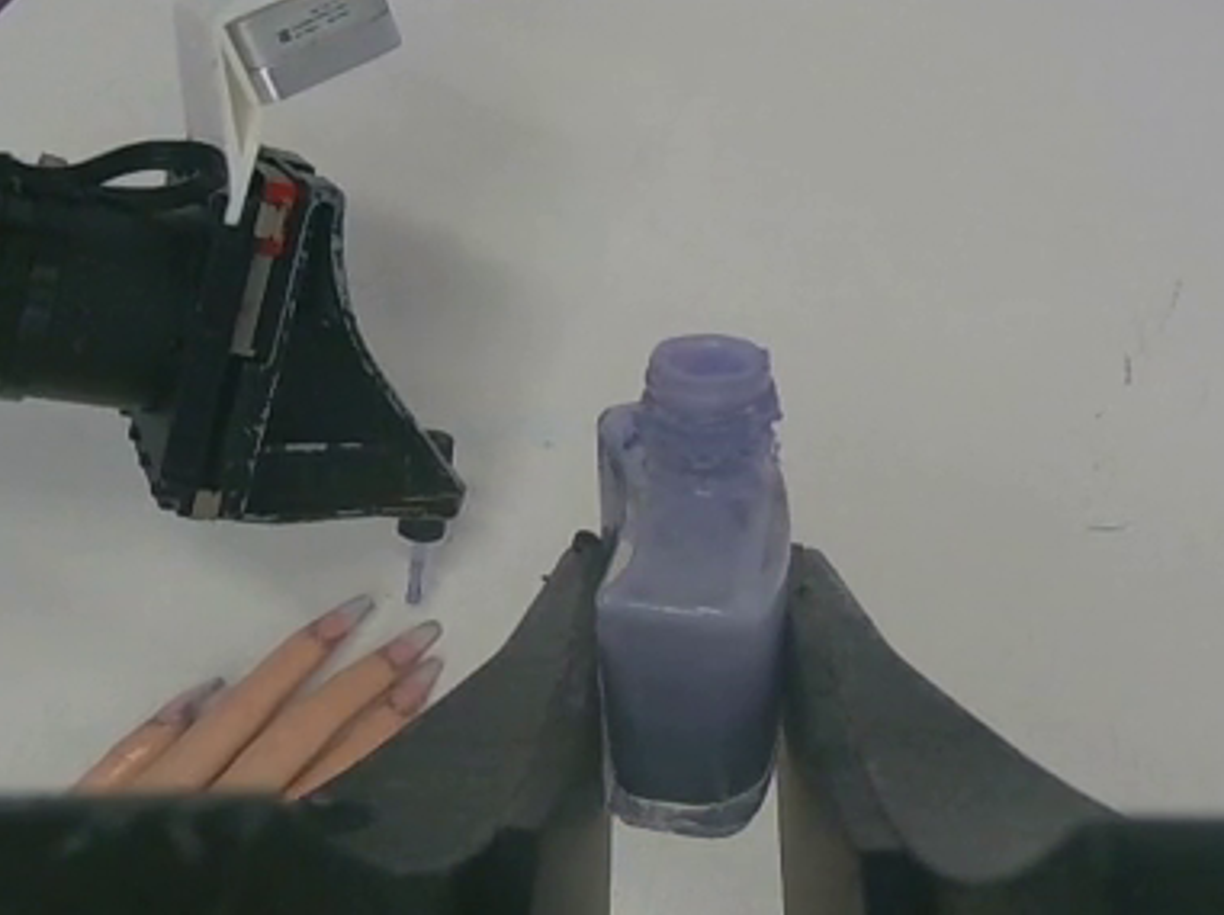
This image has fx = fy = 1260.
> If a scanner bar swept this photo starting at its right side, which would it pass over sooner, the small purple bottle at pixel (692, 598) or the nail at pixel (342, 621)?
The small purple bottle
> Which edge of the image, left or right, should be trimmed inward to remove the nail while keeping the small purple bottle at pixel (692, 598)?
Left
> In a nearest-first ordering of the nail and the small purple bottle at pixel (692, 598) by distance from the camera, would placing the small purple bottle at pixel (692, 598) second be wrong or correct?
Wrong
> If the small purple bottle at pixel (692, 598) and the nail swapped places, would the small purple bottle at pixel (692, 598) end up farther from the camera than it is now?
Yes
